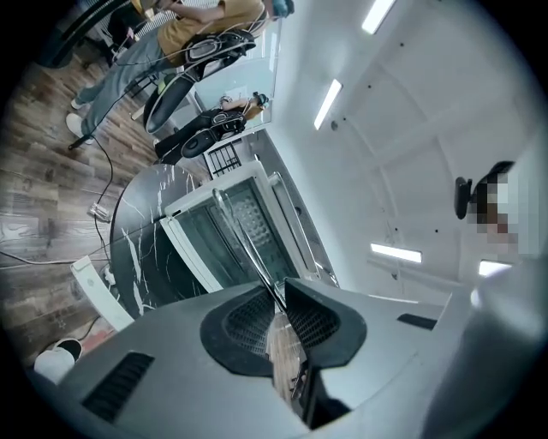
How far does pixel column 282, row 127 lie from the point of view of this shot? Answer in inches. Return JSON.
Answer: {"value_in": 147.1}
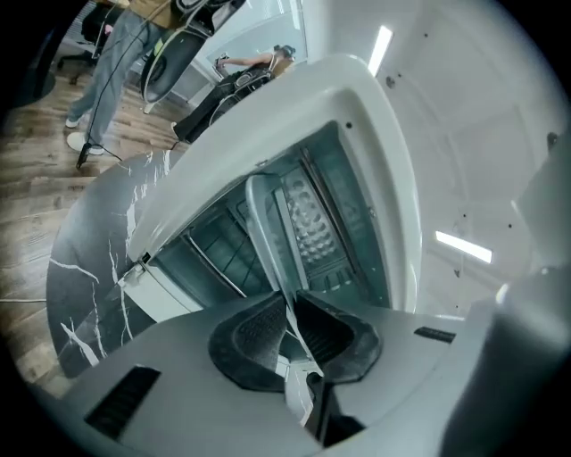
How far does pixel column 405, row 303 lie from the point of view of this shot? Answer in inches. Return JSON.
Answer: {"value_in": 3.8}
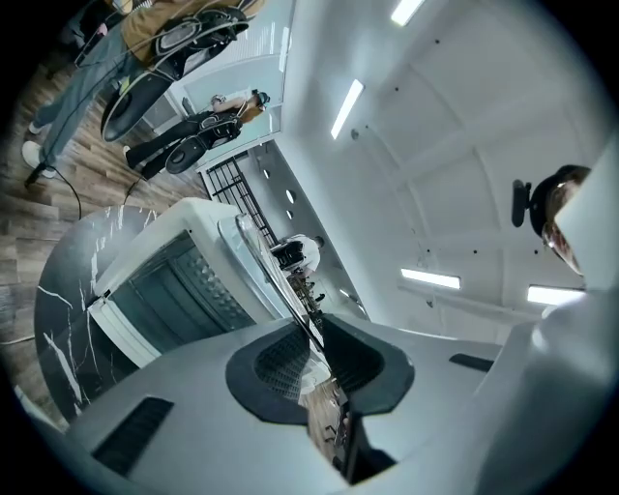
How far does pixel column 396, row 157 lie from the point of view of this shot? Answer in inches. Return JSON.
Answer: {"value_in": 94.6}
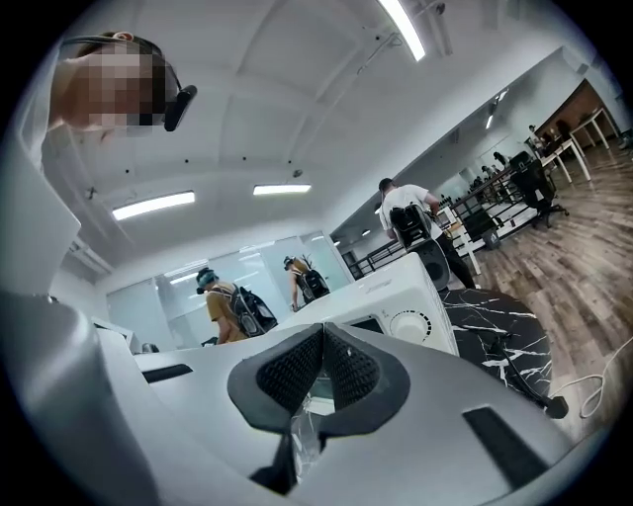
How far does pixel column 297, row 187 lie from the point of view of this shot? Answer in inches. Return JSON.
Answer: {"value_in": 113.4}
